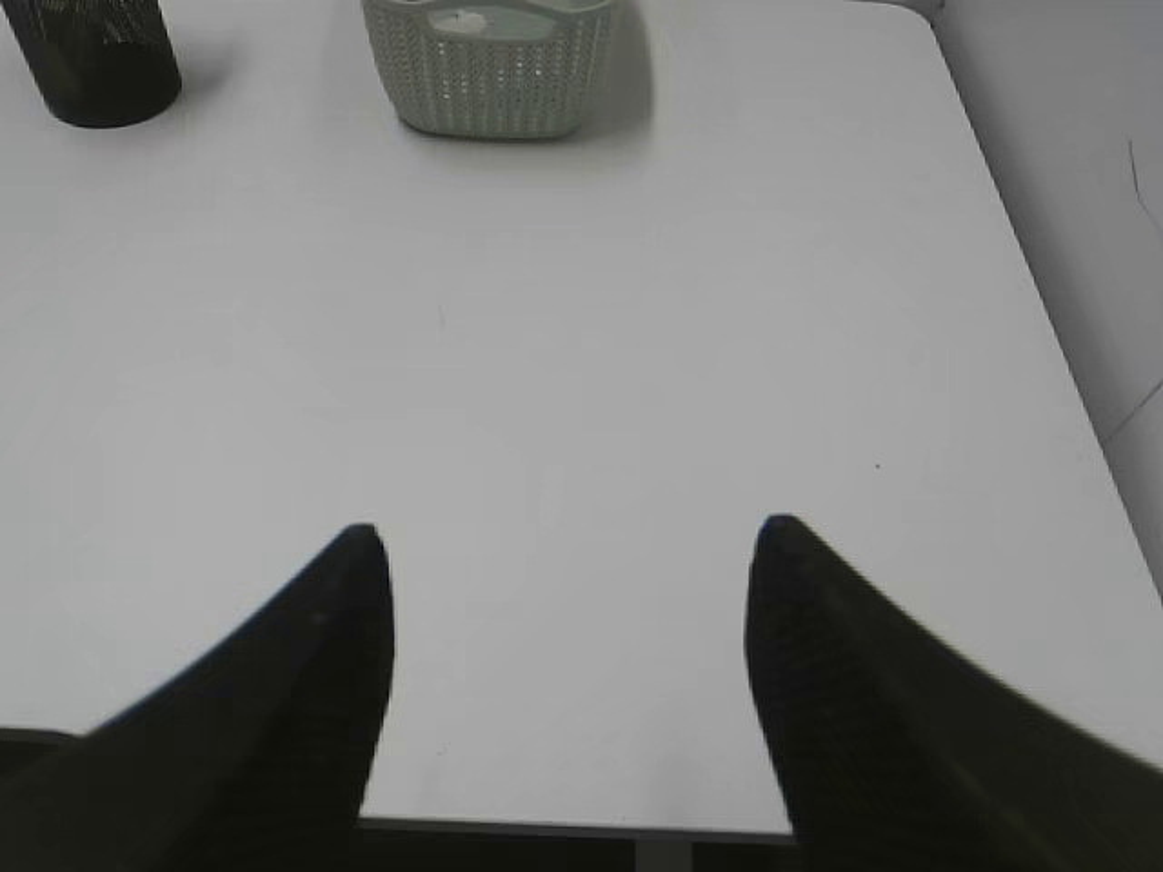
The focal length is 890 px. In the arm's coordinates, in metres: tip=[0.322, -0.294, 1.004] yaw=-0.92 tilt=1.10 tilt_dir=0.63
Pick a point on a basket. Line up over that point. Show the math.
Basket: pixel (486, 68)
Going straight down, the gripper lands: below the picture
Error right in the picture ≈ -0.035 m
Error up in the picture ≈ 0.390 m
Picture right, in the arm's axes = (cos(yaw), sin(yaw)) = (cos(-0.92), sin(-0.92)) = (0.606, -0.796)
Picture up, in the arm's axes = (-sin(yaw), cos(yaw)) = (0.796, 0.606)
Move = error right × picture right + error up × picture up = -0.035 × (0.606, -0.796) + 0.390 × (0.796, 0.606) = (0.289, 0.264) m
Goal = tip + move = (0.322, -0.294) + (0.289, 0.264) = (0.611, -0.030) m
Length of the move = √(0.289² + 0.264²) = 0.391 m
Lined up already (within 0.02 m)? 0.391 ≥ 0.02, so no
